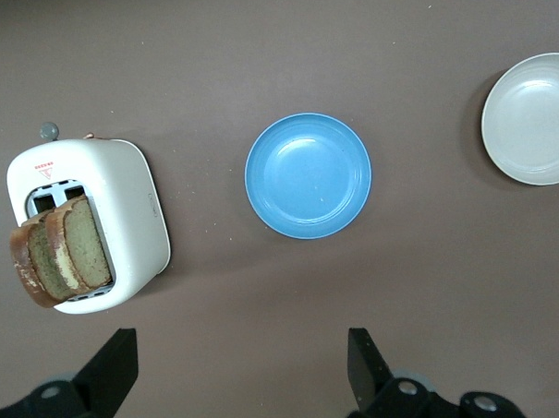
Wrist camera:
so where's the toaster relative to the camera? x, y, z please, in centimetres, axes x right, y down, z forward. (-20.0, -3.7, 45.2)
